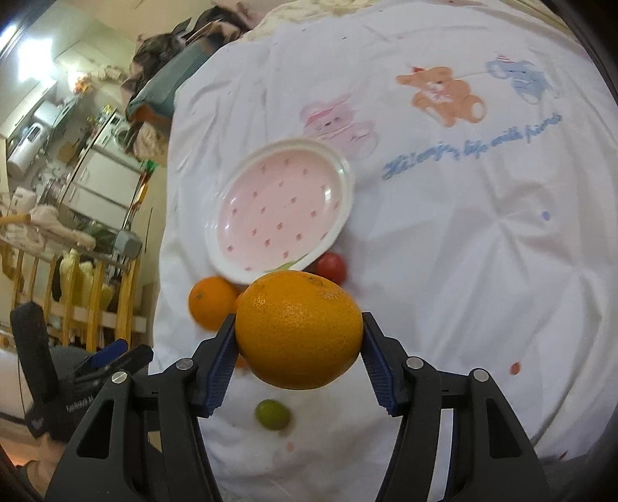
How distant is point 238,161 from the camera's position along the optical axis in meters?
0.354

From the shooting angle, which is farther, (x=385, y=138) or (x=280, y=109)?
(x=280, y=109)

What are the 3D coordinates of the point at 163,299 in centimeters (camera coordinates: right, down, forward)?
(-20.2, 6.2, 31.0)

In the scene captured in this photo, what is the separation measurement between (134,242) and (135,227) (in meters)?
0.394

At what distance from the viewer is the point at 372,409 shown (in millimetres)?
153

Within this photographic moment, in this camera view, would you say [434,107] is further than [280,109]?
No

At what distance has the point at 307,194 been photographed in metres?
0.283

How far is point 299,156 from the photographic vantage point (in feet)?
0.971

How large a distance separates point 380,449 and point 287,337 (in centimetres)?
14.8

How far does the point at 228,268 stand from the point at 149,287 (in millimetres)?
1441

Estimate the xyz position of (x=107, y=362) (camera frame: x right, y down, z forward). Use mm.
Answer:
(-232, 126, 196)

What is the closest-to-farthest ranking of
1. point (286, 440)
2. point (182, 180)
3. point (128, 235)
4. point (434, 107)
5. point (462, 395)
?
1. point (462, 395)
2. point (286, 440)
3. point (434, 107)
4. point (182, 180)
5. point (128, 235)

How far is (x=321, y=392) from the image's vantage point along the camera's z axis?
186 millimetres

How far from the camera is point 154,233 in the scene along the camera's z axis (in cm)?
154.7

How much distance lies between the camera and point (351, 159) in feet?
0.850

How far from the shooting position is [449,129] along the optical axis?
0.655 ft

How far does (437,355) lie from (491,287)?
0.238ft
